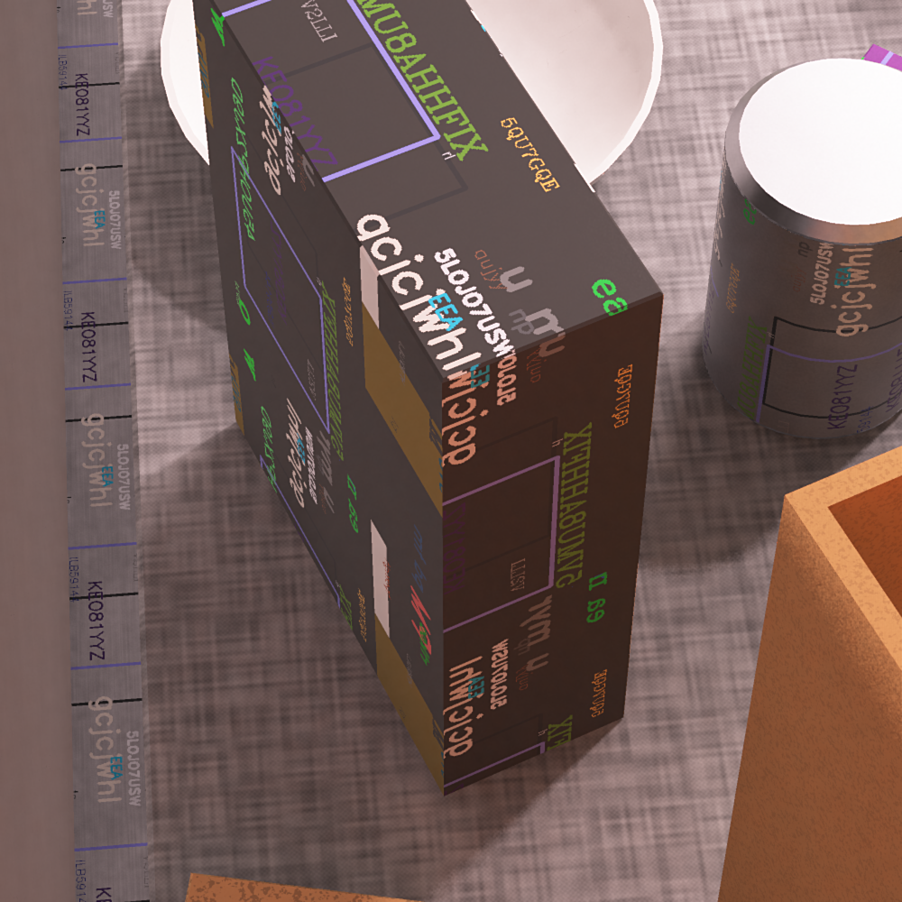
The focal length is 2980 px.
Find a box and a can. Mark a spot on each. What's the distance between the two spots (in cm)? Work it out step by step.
Box: at (435, 362), depth: about 72.8 cm
Can: at (810, 252), depth: about 89.5 cm
Offset in the image plane: about 11.8 cm
Depth offset = 89.5 - 72.8 = 16.7 cm
Straight-line distance = sqrt(offset in the image plane^2 + depth offset^2) = sqrt(11.8^2 + 16.7^2) = 20.4 cm
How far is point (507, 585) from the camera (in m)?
0.819
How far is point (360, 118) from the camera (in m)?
0.773
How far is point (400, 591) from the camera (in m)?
0.851
